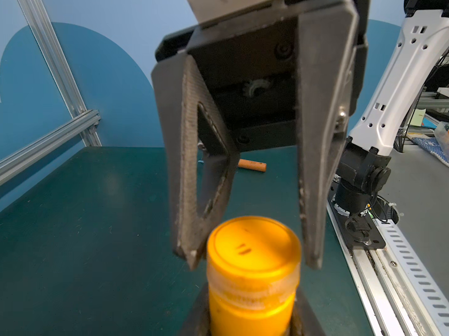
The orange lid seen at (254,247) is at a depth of 2.8 inches.
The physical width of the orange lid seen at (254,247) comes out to 1.1 inches.
